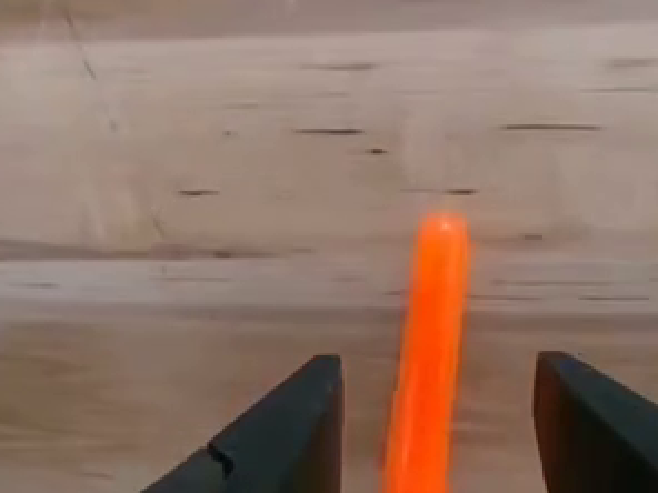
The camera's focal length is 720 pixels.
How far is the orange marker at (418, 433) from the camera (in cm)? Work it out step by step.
Real size ≈ 1.2 cm
Opposite edges: (389, 432), (451, 436)
Apparent size = sqrt((451 - 389)^2 + (436 - 432)^2) = 62 px
Depth = focal length * real size / apparent size = 720 * 1.2 / 62 = 13.9 cm
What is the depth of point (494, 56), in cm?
15.5
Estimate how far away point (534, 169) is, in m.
0.155
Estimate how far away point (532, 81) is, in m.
0.155
